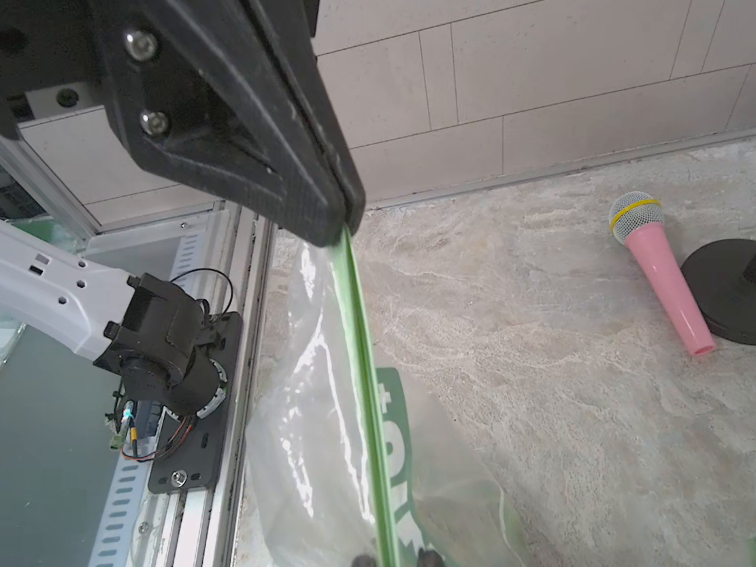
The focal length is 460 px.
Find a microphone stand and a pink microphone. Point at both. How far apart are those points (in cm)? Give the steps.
Microphone stand: at (750, 284), depth ≈ 44.3 cm
Pink microphone: at (637, 210), depth ≈ 48.0 cm
Gap in the image plane ≈ 11.6 cm
Depth gap = 48.0 - 44.3 = 3.7 cm
Straight-line distance = √(gap in the image plane² + depth gap²) = √(11.6² + 3.7²) = 12.2 cm
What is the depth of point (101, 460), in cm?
50.0
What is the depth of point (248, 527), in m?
0.431
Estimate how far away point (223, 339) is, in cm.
54.3
